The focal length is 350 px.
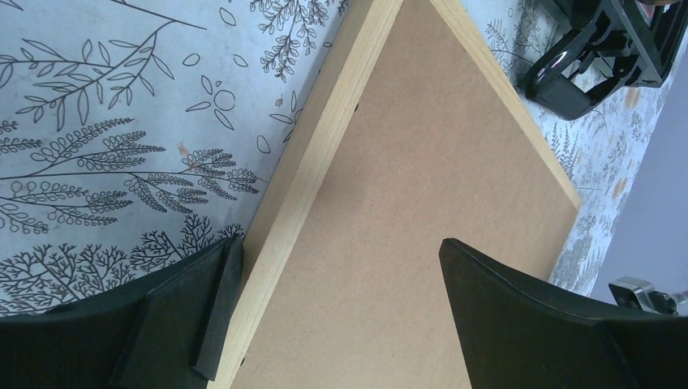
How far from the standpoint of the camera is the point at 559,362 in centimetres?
6.8

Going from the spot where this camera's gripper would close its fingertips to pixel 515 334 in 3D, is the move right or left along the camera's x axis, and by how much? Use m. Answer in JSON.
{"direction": "right", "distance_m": 0.044}

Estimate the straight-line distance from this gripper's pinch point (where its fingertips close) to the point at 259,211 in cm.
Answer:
3.9

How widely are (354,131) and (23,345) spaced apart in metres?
0.14

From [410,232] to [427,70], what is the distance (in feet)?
0.31

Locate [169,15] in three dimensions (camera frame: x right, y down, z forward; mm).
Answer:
(-58, -60, 113)

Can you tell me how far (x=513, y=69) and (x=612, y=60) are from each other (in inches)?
4.31

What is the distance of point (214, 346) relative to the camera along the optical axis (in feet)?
0.39

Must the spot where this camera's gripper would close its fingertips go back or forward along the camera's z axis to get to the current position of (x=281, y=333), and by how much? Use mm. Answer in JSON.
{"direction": "forward", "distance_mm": 22}

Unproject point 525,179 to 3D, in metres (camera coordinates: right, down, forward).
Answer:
(0.156, -0.016, 0.301)

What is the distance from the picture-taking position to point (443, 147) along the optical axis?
0.21 m

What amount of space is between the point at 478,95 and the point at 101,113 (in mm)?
201

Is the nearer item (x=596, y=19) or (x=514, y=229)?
(x=596, y=19)

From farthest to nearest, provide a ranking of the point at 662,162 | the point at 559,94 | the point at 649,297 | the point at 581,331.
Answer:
the point at 662,162
the point at 649,297
the point at 559,94
the point at 581,331

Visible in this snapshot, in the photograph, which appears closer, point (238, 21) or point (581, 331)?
point (581, 331)

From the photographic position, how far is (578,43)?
23.5 centimetres

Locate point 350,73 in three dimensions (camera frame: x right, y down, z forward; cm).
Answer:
(0.2, -5.6, 15.6)

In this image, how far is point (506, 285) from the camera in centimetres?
9.0

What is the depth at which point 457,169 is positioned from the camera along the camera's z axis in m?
0.23

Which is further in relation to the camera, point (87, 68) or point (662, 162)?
point (662, 162)

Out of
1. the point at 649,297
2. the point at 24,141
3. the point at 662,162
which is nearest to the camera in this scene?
the point at 24,141

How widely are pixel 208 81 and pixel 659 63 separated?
41.7 centimetres

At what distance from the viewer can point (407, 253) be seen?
22.2 centimetres

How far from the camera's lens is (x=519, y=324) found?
0.271 ft

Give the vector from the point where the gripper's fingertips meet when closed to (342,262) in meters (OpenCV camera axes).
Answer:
(0.001, 0.016, 0.037)

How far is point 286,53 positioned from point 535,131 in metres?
0.23

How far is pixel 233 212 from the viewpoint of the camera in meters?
0.15
